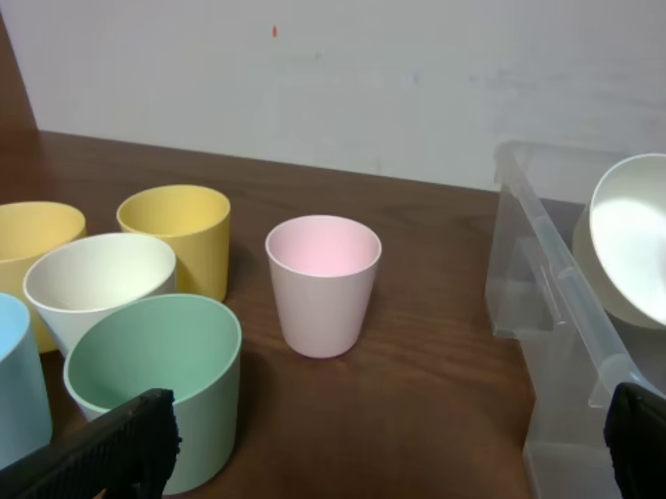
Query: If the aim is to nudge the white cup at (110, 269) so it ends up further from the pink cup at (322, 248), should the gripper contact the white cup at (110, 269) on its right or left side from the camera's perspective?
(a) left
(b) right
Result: b
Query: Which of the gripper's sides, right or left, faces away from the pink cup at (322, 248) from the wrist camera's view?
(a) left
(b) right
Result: b
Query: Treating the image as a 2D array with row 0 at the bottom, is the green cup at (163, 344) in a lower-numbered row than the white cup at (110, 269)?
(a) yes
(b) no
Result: a
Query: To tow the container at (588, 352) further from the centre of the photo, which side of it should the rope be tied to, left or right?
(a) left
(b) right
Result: b
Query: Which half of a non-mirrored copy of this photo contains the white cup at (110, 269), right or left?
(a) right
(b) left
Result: b
